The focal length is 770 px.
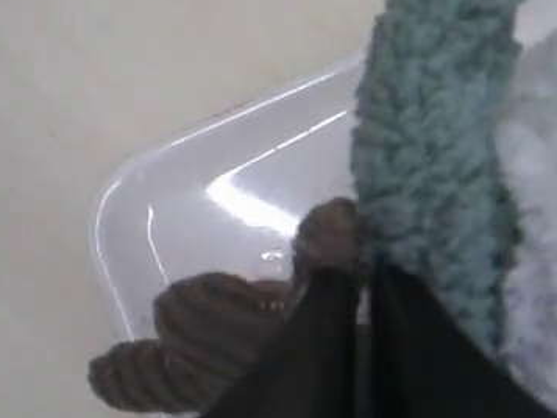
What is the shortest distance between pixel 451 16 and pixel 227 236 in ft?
0.603

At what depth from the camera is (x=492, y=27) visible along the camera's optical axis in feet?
0.370

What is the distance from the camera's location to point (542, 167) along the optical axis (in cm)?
11.7

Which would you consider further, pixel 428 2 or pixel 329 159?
pixel 329 159

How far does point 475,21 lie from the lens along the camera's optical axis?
0.112 metres

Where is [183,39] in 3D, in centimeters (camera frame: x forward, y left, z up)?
(30.7, 3.8, 6.8)

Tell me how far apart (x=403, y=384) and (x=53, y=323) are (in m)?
0.223

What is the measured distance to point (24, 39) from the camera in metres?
0.315

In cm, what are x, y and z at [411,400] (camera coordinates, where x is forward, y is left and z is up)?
(7.9, -1.3, -1.9)

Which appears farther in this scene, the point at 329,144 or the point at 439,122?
the point at 329,144

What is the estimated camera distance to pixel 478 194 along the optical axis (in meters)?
0.117

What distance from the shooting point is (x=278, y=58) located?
0.301 metres

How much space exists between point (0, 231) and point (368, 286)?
21.4 centimetres

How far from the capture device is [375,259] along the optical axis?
0.386ft

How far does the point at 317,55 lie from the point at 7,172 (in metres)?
0.127

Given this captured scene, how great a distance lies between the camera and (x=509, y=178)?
4.67 inches

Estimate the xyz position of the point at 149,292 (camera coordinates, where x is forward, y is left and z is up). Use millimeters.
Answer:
(283, 46, -29)

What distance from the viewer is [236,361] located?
0.131 meters

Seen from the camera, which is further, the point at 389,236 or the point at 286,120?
the point at 286,120

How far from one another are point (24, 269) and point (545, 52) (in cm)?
22.2
